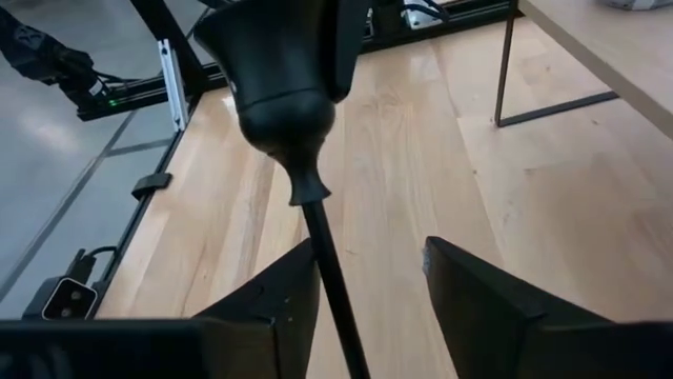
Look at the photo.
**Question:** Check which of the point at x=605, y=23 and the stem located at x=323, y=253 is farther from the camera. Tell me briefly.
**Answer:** The point at x=605, y=23 lies farther out.

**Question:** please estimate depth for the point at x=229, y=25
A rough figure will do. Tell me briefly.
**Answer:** 7 cm, roughly.

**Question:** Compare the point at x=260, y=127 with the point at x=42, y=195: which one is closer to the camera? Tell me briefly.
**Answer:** The point at x=260, y=127 is closest.

